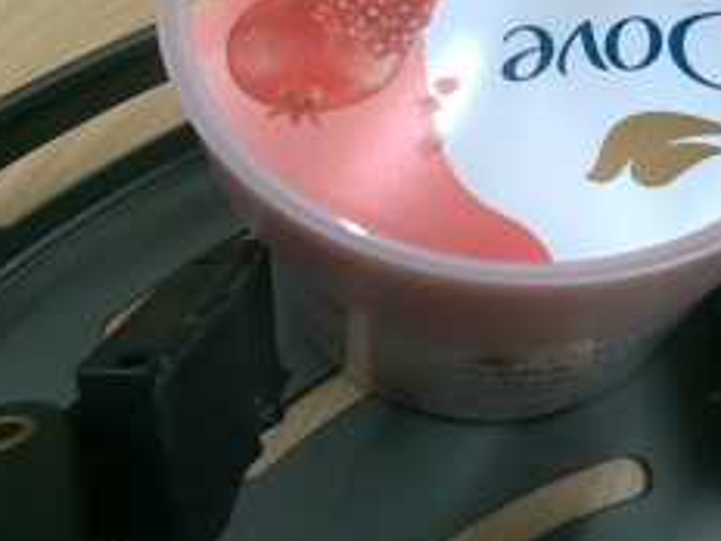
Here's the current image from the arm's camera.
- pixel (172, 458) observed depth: 7.0 cm
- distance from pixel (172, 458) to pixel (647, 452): 9.7 cm
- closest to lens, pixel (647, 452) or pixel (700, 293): pixel (700, 293)
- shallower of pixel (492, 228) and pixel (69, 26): pixel (492, 228)
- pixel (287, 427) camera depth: 13.8 cm
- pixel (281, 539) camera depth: 12.8 cm
